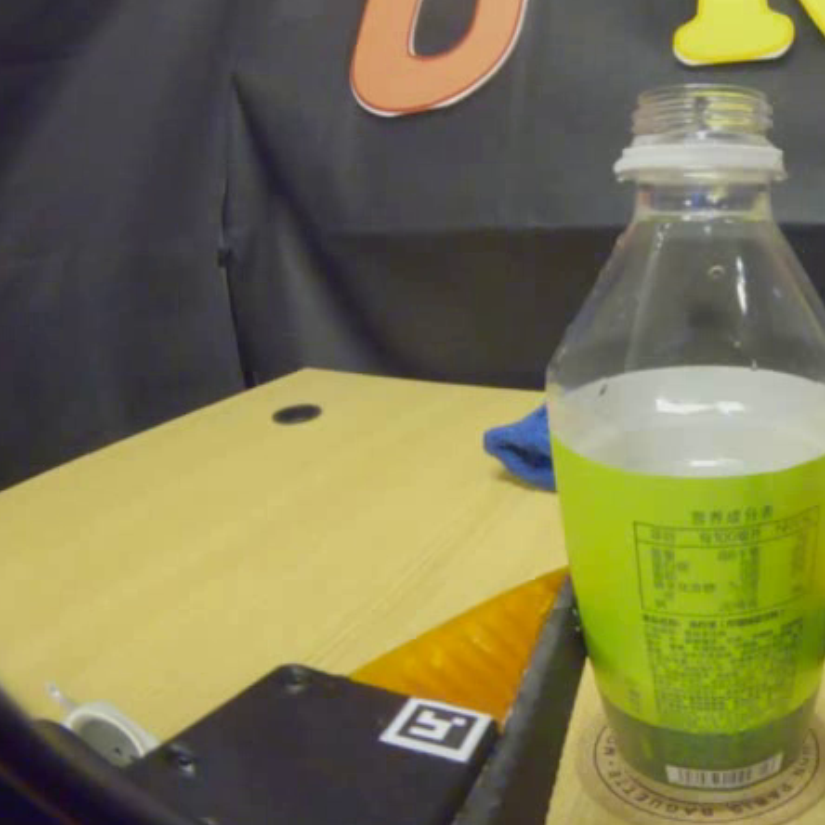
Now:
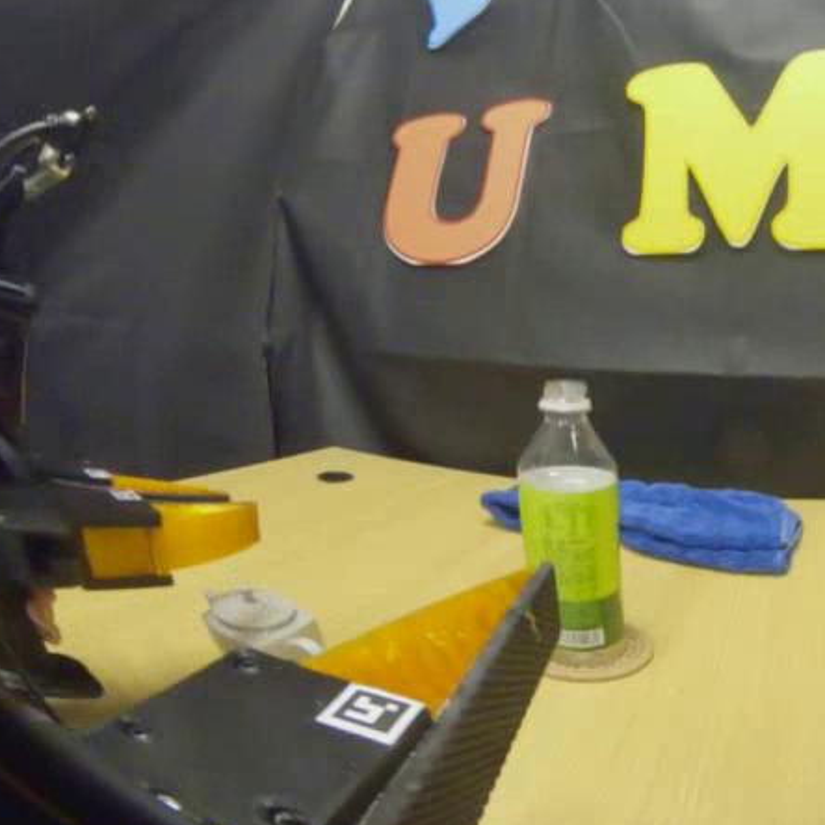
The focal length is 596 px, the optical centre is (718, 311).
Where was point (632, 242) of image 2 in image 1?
[688, 49]
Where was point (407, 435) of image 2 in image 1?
[395, 341]
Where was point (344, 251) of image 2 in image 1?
[303, 118]
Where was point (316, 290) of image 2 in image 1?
[276, 174]
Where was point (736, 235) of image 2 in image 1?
out of view
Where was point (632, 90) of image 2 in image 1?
out of view
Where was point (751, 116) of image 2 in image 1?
out of view
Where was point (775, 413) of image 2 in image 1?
out of view
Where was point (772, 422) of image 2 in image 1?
out of view
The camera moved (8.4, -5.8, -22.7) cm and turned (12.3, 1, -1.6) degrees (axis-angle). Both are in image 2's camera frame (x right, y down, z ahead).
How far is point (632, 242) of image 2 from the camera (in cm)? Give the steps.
Same point in image 1: (688, 49)
Lens distortion: too large to triangulate
Depth by eye ≈ 78.9 cm
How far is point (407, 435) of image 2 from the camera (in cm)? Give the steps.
Same point in image 1: (395, 341)
Lens distortion: too large to triangulate
Depth by eye ≈ 88.7 cm
